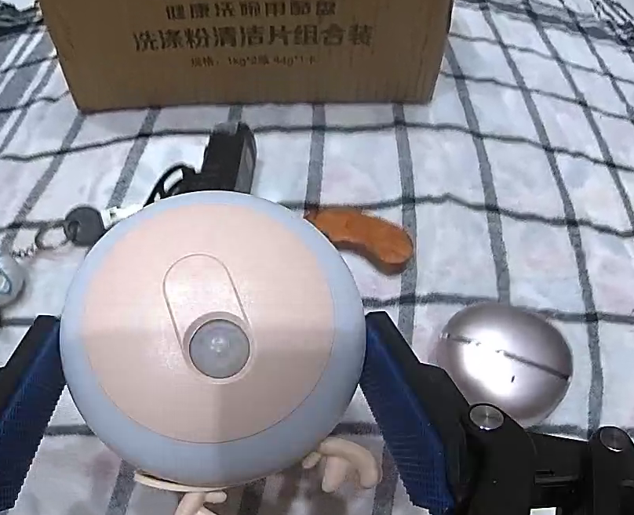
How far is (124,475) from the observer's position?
0.170m

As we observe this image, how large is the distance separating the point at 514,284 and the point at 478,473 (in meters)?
0.173

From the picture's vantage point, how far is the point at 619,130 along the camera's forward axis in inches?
11.82

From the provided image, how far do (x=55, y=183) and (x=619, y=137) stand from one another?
14.96 inches

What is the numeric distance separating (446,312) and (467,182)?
0.272 ft

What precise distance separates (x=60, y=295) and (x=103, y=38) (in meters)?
0.146

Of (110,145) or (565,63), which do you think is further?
(565,63)

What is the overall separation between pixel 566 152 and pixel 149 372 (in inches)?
11.41

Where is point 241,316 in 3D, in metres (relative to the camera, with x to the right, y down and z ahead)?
(-0.015, 0.012, 0.096)

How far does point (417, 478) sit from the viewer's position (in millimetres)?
85

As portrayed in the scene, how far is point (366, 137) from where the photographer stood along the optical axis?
0.278m

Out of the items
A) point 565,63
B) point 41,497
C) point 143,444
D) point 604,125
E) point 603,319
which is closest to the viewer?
point 143,444

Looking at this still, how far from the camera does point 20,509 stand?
154mm

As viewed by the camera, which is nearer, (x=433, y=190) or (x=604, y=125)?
(x=433, y=190)

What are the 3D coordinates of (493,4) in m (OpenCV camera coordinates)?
(0.177, -0.224, 0.387)

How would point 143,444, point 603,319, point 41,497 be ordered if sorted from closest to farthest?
point 143,444, point 41,497, point 603,319

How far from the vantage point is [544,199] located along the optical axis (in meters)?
0.260

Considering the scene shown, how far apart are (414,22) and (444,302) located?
0.485ft

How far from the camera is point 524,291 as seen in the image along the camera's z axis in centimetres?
22.8

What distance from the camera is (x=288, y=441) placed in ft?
0.314

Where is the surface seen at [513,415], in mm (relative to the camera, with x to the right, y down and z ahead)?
(81, 64, 177)

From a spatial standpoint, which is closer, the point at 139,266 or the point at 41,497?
the point at 139,266

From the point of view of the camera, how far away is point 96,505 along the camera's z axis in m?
0.162
